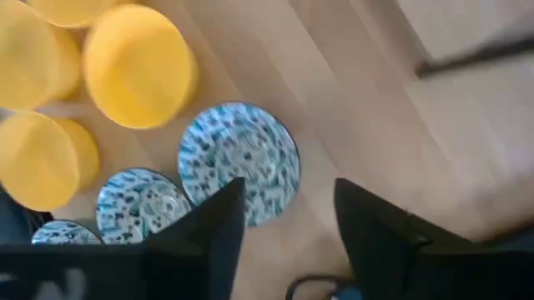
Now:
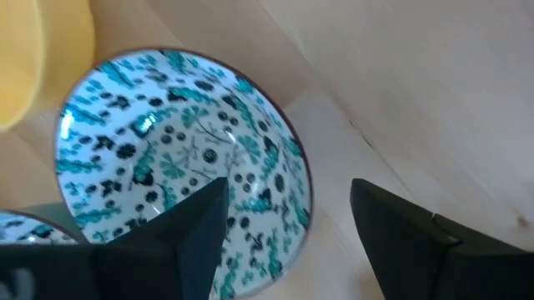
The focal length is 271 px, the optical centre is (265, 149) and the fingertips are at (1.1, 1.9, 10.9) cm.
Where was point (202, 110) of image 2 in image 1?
[249, 132]
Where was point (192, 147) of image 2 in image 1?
[239, 149]
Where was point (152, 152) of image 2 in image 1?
[216, 150]
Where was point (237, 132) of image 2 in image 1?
[265, 145]
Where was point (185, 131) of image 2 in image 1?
[236, 140]
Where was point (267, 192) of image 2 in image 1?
[276, 180]
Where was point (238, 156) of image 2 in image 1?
[263, 157]
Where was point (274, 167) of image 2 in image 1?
[282, 164]
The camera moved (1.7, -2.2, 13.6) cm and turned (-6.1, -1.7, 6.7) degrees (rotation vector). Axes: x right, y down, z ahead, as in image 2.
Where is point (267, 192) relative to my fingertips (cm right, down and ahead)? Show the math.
Match in image 1: (276, 180)
Lens distortion: small
Without the rotation = (276, 180) rotated by (6.1, 1.7, -6.7) degrees = (286, 149)
Parallax in y = 149 - 192 = -43 px
Pixels from centre = 149 - 149 = 0 px
Depth = (focal length × move down - pixels from centre × move ahead) / parallax = (271 × (-2.2) - 0 × 13.6) / (-43) = (-596.2 - 0) / (-43) = -596.2 / (-43) = 13.9 cm
Right of the camera = (x - centre x) × depth / focal length = (267 - 265) × 13.9 / 271 = 0.1 cm
Down from the camera = (y - centre y) × depth / focal length = (192 - 149) × 13.9 / 271 = 2.2 cm
Offset = (right, down, depth) - fingertips = (0.1, 2.2, 13.9) - (1.1, 1.9, 10.9) = (-1.0, 0.3, 3.0) cm
Between the fingers? no
